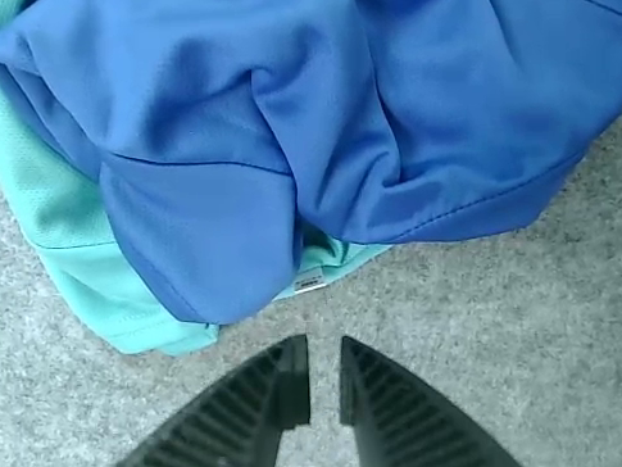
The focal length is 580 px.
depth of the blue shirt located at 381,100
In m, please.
The blue shirt located at 381,100 sits about 0.23 m away.

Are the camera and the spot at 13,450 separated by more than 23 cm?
yes

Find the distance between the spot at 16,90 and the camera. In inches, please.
Somewhere near 8 in.

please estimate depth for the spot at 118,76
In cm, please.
About 19 cm.

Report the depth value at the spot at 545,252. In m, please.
The camera is 0.24 m from the spot at 545,252.

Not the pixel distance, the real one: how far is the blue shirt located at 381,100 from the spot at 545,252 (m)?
I get 0.10 m.

